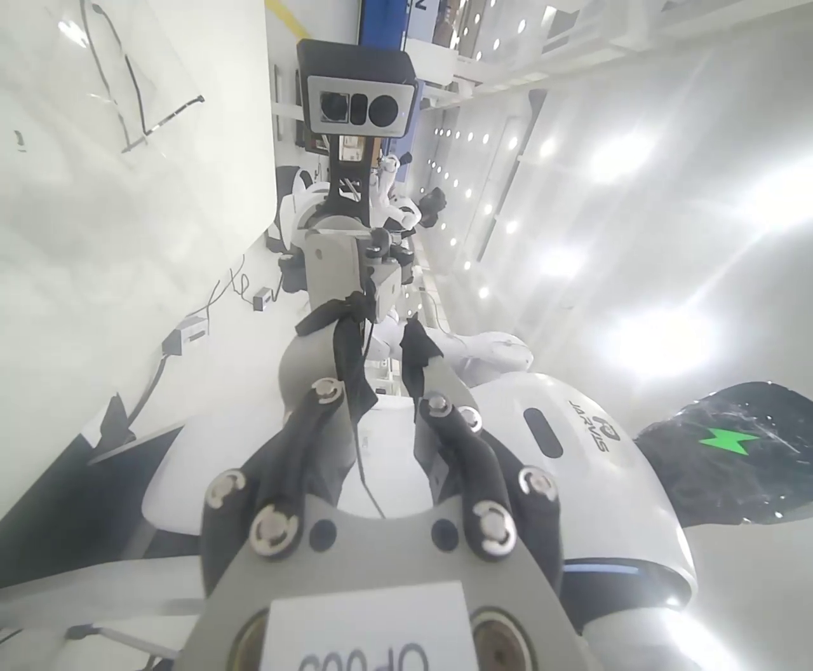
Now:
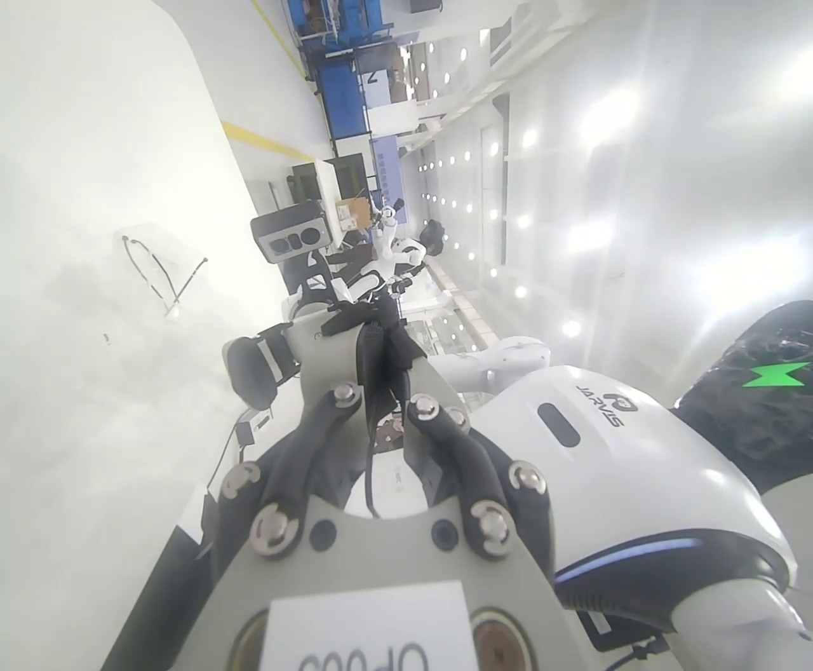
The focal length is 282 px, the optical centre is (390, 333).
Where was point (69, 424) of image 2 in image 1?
out of view
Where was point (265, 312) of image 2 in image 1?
[248, 211]
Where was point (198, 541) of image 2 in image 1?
[94, 445]
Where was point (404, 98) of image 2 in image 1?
[446, 44]
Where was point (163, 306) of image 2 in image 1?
[123, 137]
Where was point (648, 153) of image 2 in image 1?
[637, 207]
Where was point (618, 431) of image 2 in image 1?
[603, 455]
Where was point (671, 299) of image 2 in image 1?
[600, 341]
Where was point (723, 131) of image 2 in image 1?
[699, 213]
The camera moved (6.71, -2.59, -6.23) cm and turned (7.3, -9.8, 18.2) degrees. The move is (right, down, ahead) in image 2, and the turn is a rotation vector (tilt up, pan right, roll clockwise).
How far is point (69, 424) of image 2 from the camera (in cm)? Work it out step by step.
Same point in image 1: out of view, so can't triangulate
Depth ≈ 24.7 cm
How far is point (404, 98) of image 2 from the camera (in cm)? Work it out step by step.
Same point in image 1: (446, 44)
Lens distortion: small
Corrected for the turn = (446, 44) rotated by (-7.3, 9.8, -18.2) degrees = (407, 95)
Parallax in x = 407 − 404 = 3 px, too small to triangulate
Depth ≈ 568.0 cm
